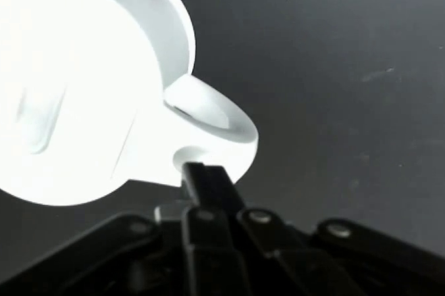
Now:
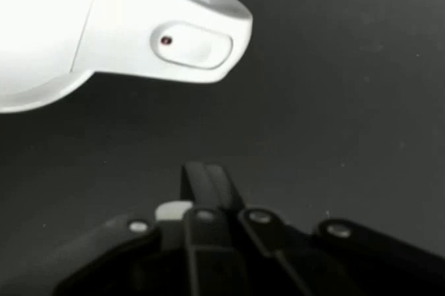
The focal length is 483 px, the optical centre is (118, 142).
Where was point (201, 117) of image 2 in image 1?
hidden
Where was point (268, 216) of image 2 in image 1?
on the gripper
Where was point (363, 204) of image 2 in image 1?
out of view
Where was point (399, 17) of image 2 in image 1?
[383, 132]
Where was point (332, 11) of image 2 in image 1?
[324, 123]
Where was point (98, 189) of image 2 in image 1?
hidden
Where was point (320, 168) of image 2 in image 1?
hidden
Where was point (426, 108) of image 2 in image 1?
[411, 212]
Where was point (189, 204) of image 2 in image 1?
on the gripper
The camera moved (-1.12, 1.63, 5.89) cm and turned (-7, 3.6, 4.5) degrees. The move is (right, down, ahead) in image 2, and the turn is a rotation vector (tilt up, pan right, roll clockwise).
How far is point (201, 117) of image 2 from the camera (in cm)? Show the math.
Same point in image 1: hidden, so can't triangulate
Depth by eye ≈ 39.6 cm
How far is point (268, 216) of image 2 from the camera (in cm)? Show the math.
Same point in image 1: it moves with the camera, so can't triangulate
Depth by eye ≈ 12.9 cm
